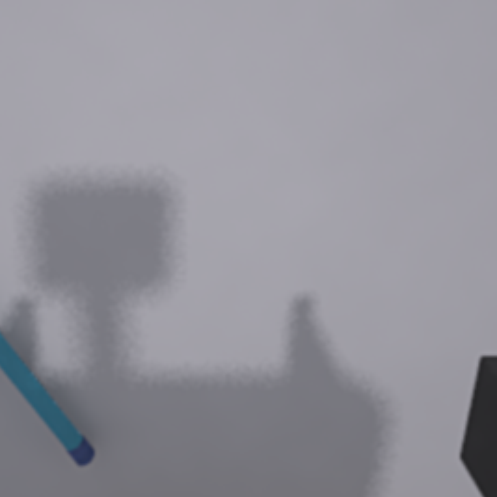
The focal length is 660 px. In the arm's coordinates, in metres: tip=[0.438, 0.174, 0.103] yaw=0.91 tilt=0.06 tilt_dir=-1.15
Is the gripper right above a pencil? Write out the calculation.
Pencil: at (15, 371)
Where the gripper would land: (197, 167)
Error right in the image: about -0.058 m
Error up in the image: about -0.068 m
Image right, in the arm's axes = (cos(yaw), sin(yaw)) = (cos(0.91), sin(0.91)) = (0.614, 0.790)
Image up, in the arm's axes = (-sin(yaw), cos(yaw)) = (-0.790, 0.614)
Move = error right * image right + error up * image up = -0.058 * (0.614, 0.790) + (-0.068) * (-0.790, 0.614) = (0.018, -0.088) m
New position = tip + move = (0.438, 0.174) + (0.018, -0.088) = (0.456, 0.086) m
Length of the move = sqrt(0.018^2 + (-0.088)^2) = 0.090 m
Lined up (within 0.02 m)? 0.090 >= 0.02, so no
